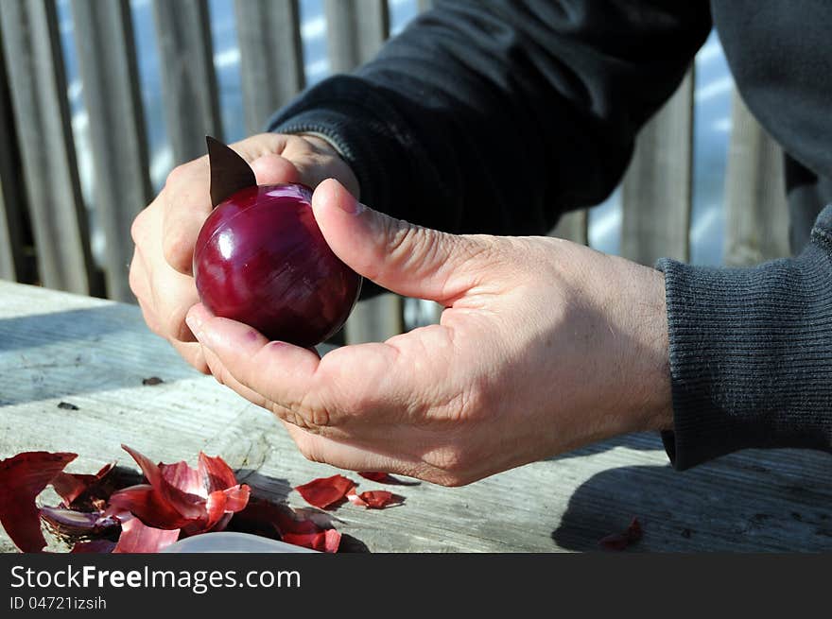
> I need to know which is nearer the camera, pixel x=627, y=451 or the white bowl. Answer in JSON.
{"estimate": "white bowl"}
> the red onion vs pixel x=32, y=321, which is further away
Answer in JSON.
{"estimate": "pixel x=32, y=321"}
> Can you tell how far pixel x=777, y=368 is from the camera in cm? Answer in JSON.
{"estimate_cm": 54.0}
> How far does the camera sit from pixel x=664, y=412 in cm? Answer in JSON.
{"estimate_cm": 54.4}
